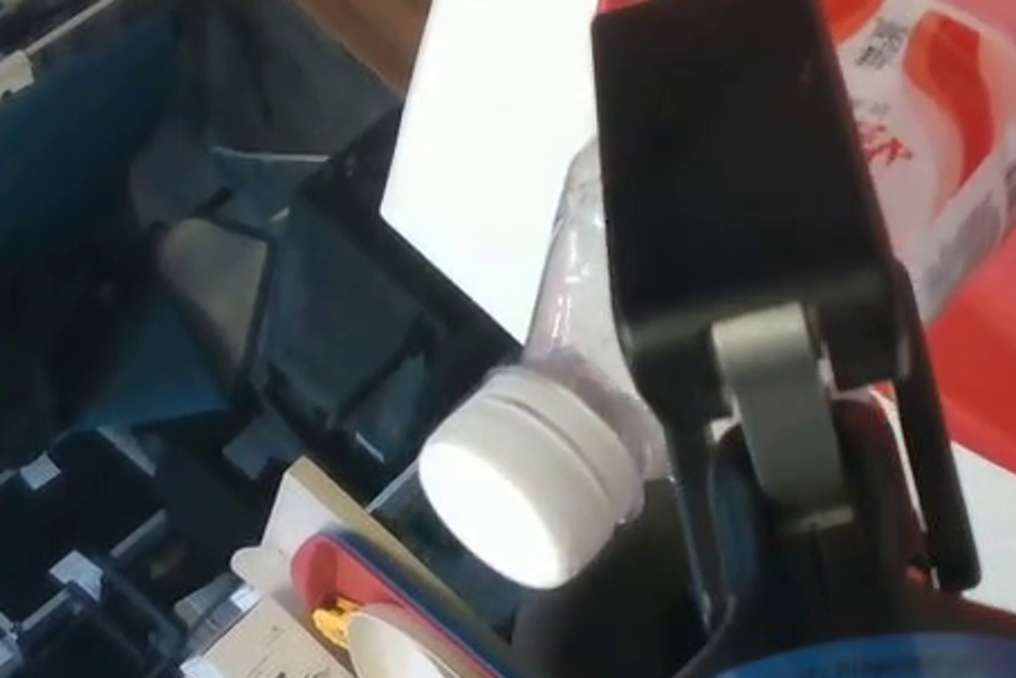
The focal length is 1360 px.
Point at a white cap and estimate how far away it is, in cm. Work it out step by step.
Pixel: (530, 477)
Edge pixels: (460, 409), (599, 548)
Span in pixels = √((599 - 460)² + (548 - 409)²) = 197 px
True span ≈ 3.1 cm
Depth = focal length × true span / span in pixels = 1360 × 3.1 / 197 = 21.4 cm
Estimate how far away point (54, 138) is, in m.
1.829
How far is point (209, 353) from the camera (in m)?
2.063
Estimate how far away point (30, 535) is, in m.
4.199
